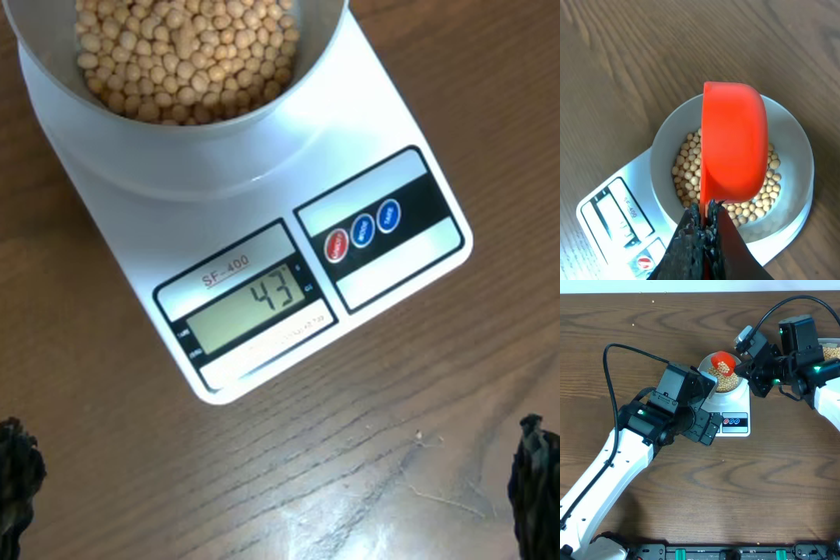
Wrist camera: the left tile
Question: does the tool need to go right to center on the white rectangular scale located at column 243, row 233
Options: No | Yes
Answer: No

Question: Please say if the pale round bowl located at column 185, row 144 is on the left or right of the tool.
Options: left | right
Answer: left

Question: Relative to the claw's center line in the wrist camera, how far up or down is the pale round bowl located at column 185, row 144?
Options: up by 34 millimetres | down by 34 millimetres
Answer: up by 34 millimetres

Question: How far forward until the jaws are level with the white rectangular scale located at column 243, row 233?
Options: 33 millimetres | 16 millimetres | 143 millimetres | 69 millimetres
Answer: 143 millimetres

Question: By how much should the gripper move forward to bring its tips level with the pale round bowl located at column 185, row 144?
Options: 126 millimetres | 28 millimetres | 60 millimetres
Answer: 126 millimetres

